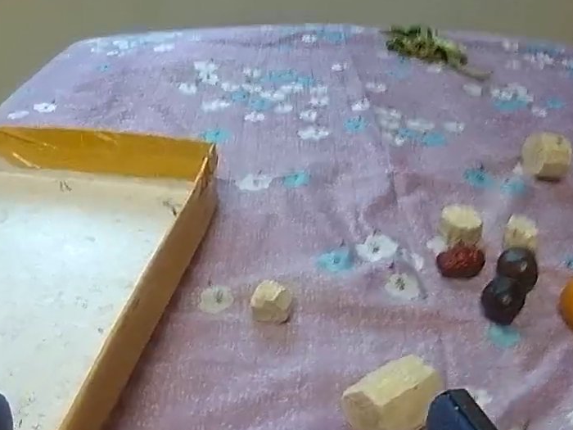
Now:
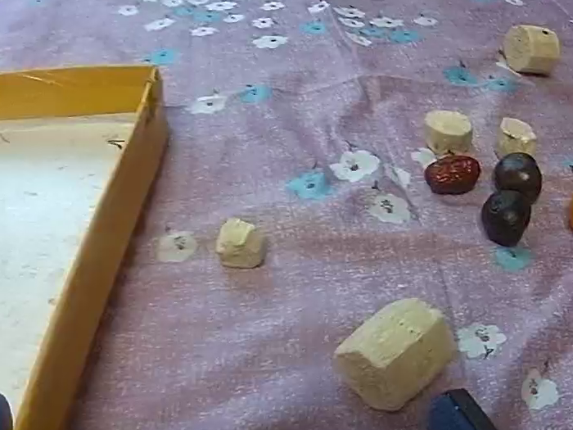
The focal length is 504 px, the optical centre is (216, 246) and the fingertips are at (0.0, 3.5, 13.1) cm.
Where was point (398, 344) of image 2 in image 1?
[397, 388]
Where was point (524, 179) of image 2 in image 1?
[522, 269]
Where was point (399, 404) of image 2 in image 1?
out of view
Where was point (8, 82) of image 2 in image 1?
[78, 137]
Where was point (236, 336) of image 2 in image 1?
[259, 377]
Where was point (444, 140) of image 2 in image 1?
[456, 232]
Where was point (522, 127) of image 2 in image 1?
[527, 224]
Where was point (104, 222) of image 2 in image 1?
[156, 271]
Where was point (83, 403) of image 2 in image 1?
[120, 417]
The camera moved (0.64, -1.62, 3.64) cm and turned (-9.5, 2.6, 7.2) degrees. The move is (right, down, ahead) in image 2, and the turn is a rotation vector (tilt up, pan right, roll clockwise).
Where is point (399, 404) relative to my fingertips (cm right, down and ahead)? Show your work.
Same point in image 1: out of view, so can't triangulate
Depth by eye ≈ 15.9 cm
Right of the camera ≈ 6.3 cm
Down from the camera ≈ 5.4 cm
Offset = (right, down, depth) − fingertips = (6.3, 5.4, 15.9) − (0.0, 3.5, 13.1) = (6.3, 1.9, 2.8) cm
Between the fingers? no
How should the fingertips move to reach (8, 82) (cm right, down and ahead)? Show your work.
Same point in image 1: (78, 137)
Lens distortion: too large to triangulate
Depth by eye ≈ 30.0 cm
Right of the camera ≈ -13.7 cm
Down from the camera ≈ -10.8 cm
Offset = (right, down, depth) − fingertips = (-13.7, -10.8, 30.0) − (0.0, 3.5, 13.1) = (-13.7, -14.3, 16.9) cm
Between the fingers? no
